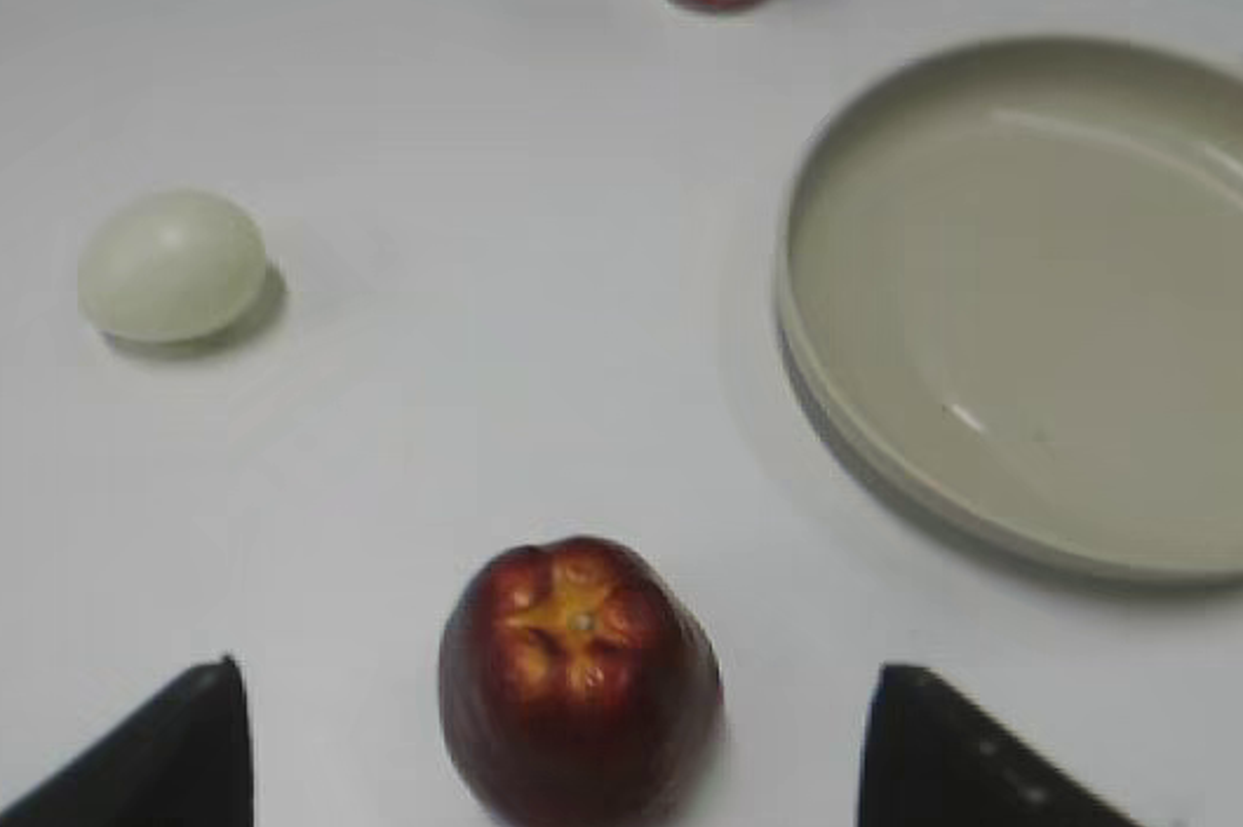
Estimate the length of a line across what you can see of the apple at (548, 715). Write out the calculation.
Physical size ≈ 6.7 cm
Endpoints: (468, 785), (678, 604)
Apparent size = √((678 − 468)² + (785 − 604)²) = 277 px
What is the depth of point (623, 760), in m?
0.260
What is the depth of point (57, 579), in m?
0.332
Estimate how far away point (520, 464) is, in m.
0.347
